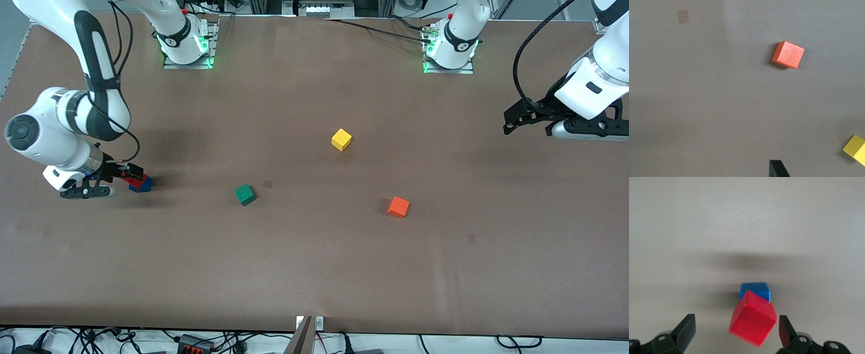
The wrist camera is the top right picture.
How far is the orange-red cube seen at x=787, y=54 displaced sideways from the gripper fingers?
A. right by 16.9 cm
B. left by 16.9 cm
A.
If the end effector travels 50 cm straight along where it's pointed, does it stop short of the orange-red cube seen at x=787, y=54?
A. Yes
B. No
B.
